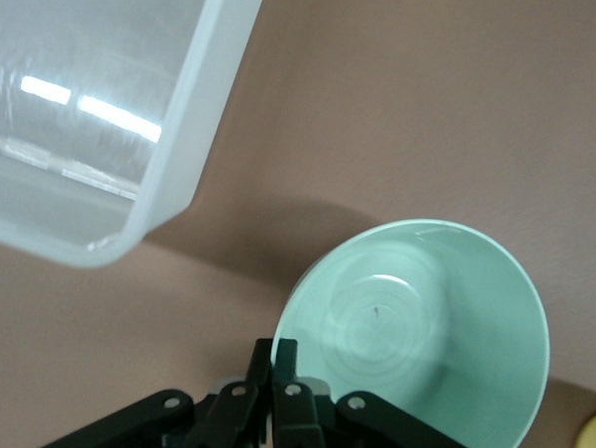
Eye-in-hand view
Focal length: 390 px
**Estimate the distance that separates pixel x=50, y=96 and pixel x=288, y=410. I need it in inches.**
I get 7.3 in.

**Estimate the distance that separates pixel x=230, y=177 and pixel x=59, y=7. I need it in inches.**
I get 4.5 in.

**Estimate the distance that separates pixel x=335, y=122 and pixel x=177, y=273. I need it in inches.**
I get 4.4 in.

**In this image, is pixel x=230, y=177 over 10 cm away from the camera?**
Yes.

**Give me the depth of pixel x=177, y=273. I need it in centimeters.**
19.8 cm or so.

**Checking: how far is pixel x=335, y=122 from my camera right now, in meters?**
Estimated at 0.201 m.

